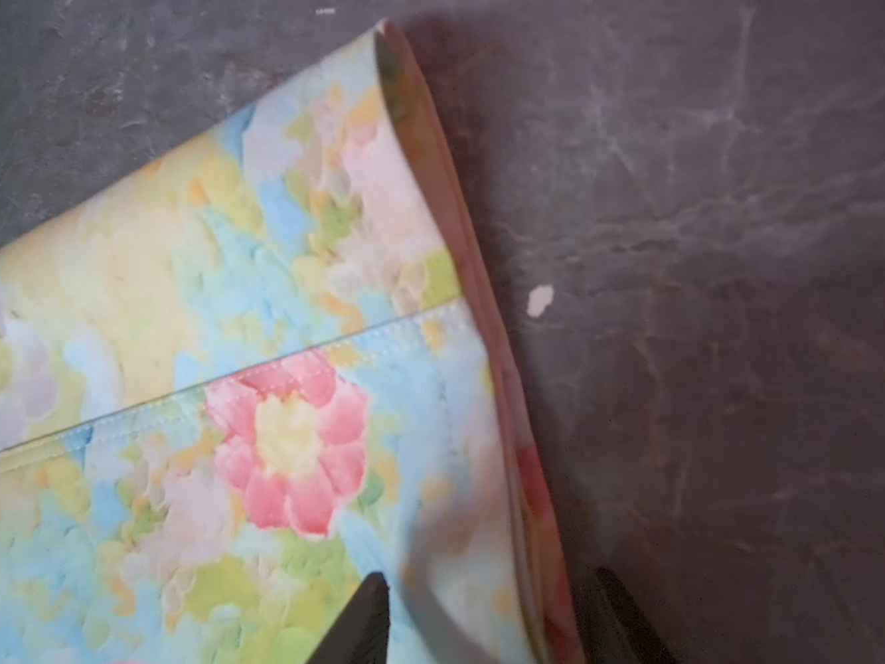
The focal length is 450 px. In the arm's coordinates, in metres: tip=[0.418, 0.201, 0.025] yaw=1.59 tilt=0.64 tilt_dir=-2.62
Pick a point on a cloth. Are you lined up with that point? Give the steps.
Cloth: pixel (195, 412)
Spot straight below the gripper: (476, 600)
Gap right in the image: about -0.071 m
Gap up in the image: about 0.036 m
Image right, in the arm's axes = (cos(yaw), sin(yaw)) = (cos(1.59), sin(1.59)) = (-0.019, 1.000)
Image up, in the arm's axes = (-sin(yaw), cos(yaw)) = (-1.000, -0.019)
Move = gap right * image right + gap up * image up = -0.071 * (-0.019, 1.000) + 0.036 * (-1.000, -0.019) = (-0.035, -0.072) m
Goal = tip + move = (0.418, 0.201) + (-0.035, -0.072) = (0.383, 0.129) m
Length of the move = sqrt((-0.035)^2 + (-0.072)^2) = 0.080 m
Lined up (within 0.02 m)? 0.080 >= 0.02, so no
